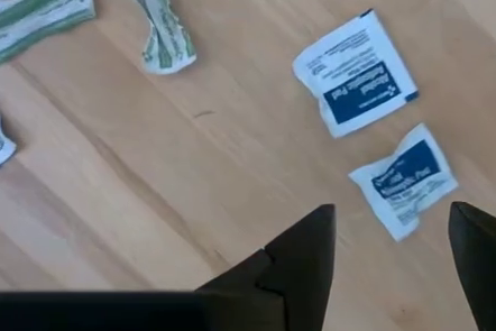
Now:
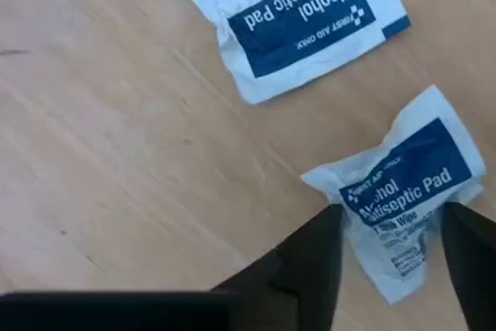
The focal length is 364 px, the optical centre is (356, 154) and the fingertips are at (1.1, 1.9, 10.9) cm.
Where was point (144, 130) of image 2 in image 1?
[273, 151]
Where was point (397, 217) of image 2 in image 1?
[401, 193]
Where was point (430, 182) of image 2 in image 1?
[419, 173]
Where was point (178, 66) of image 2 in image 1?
[294, 118]
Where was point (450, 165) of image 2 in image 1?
[429, 164]
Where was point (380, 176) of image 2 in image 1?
[393, 171]
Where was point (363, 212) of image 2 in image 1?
[382, 191]
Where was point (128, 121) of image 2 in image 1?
[265, 147]
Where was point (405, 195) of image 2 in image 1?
[406, 181]
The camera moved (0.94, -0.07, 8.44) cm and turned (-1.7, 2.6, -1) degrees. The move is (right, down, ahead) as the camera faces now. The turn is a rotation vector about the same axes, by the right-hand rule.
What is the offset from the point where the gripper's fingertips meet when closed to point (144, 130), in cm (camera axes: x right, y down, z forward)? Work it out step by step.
Same point in image 1: (273, 151)
Lens distortion: small
Corrected for the turn = (273, 151) rotated by (1.7, -2.6, 1) degrees = (256, 138)
Shift in x = 256 - 144 = 112 px
Pixels from centre = 256 - 356 = -100 px
Depth = (focal length · move right - pixels from centre · move ahead) / shift = (364 · 0.94 - (-100) · 8.44) / 112 = (342.16 - (-844)) / 112 = 1186.16 / 112 = 10.6 cm
Right of the camera = (x - centre x) · depth / focal length = (144 - 356) · 10.6 / 364 = -6.2 cm
Down from the camera = (y - centre y) · depth / focal length = (130 - 154) · 10.6 / 364 = -0.7 cm
From the fingertips = (right, down, depth) - fingertips = (-6.2, -0.7, 10.6) - (1.1, 1.9, 10.9) = (-7.3, -2.6, -0.3) cm
Between the fingers? no
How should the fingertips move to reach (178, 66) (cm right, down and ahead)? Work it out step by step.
Same point in image 1: (294, 118)
Lens distortion: small
Corrected for the turn = (294, 118) rotated by (1.7, -2.6, 1) degrees = (277, 105)
Shift in x = 277 - 178 = 99 px
Pixels from centre = 277 - 356 = -79 px
Depth = (focal length · move right - pixels from centre · move ahead) / shift = (364 · 0.94 - (-79) · 8.44) / 99 = (342.16 - (-666.76)) / 99 = 1008.92 / 99 = 10.2 cm
Right of the camera = (x - centre x) · depth / focal length = (178 - 356) · 10.2 / 364 = -5.0 cm
Down from the camera = (y - centre y) · depth / focal length = (66 - 154) · 10.2 / 364 = -2.5 cm
From the fingertips = (right, down, depth) - fingertips = (-5.0, -2.5, 10.2) - (1.1, 1.9, 10.9) = (-6.1, -4.4, -0.7) cm
Between the fingers? no
